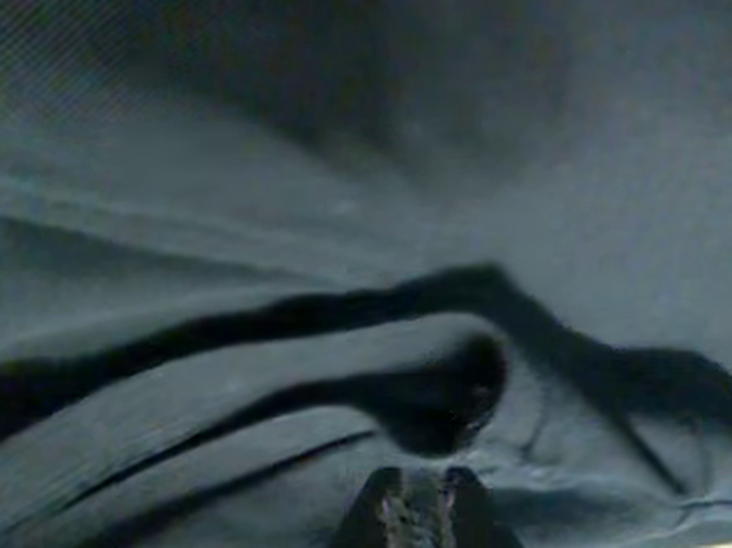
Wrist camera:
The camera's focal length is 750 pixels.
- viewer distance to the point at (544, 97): 12.6 cm
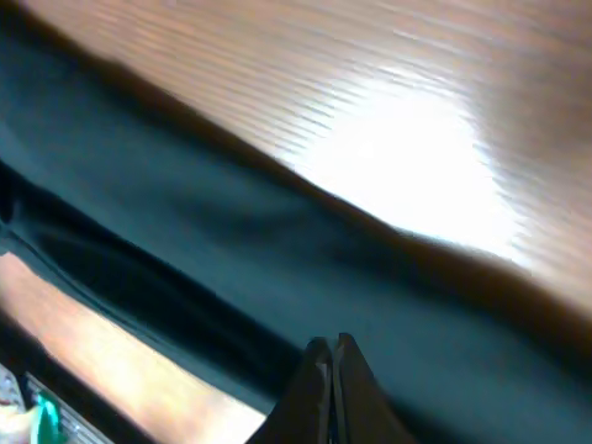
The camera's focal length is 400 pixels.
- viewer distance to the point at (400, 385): 15.9 cm
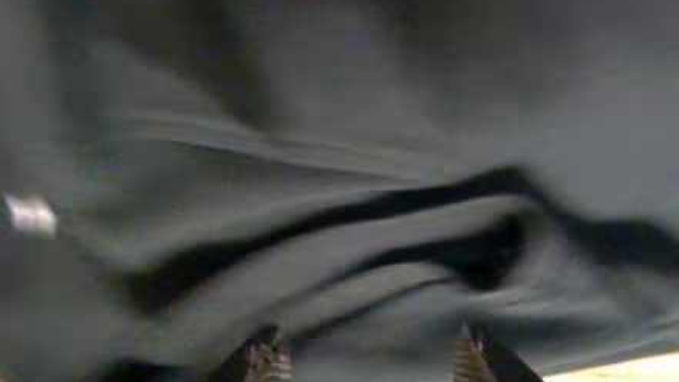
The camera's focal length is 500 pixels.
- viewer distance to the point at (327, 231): 18.2 cm
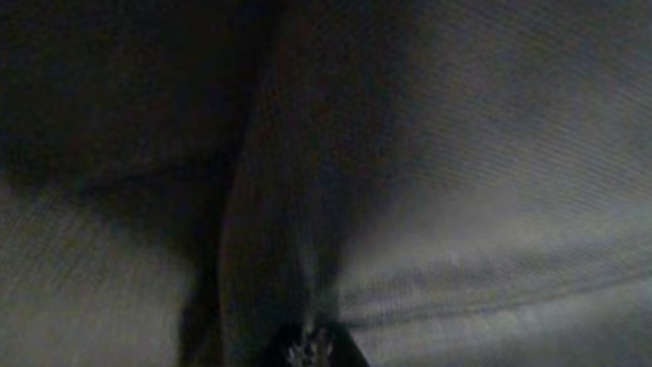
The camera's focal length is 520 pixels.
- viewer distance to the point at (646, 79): 8.9 cm
